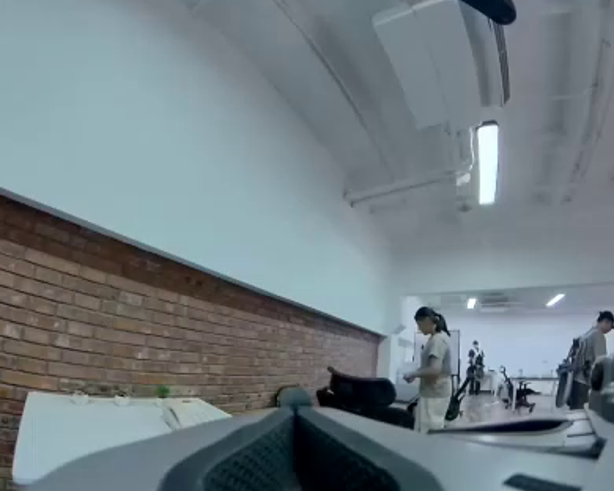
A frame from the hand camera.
Input: How far is the table at pixel (103, 430) away from point (395, 143), in meters? Reply in plain English.
Output: As the crow flies, the table at pixel (103, 430) to point (395, 143) is 3.07 m.
Input: distance from camera to the table at pixel (103, 430), in meters? Reply in plain English.
Output: The camera sees the table at pixel (103, 430) at a depth of 0.42 m.
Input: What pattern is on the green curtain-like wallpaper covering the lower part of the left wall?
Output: There's no green wallpaper there; it's reddish-brown brick.
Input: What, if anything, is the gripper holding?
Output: Nothing that can be seen.
Input: For this image, determine the depth of point (386, 224). (in meters) Reply in plain English.
Output: In this image, the depth of point (386, 224) is roughly 3.77 m.
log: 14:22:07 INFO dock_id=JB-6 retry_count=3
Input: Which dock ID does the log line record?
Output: JB-6
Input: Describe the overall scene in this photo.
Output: This is an indoor workspace seen from a low angle, with a long wall that is brick below and plain and pale above. A couple of people stand in the room on the right, near chairs and equipment. Ceiling lights are on overhead, and part of the gripper shows along the bottom edge.
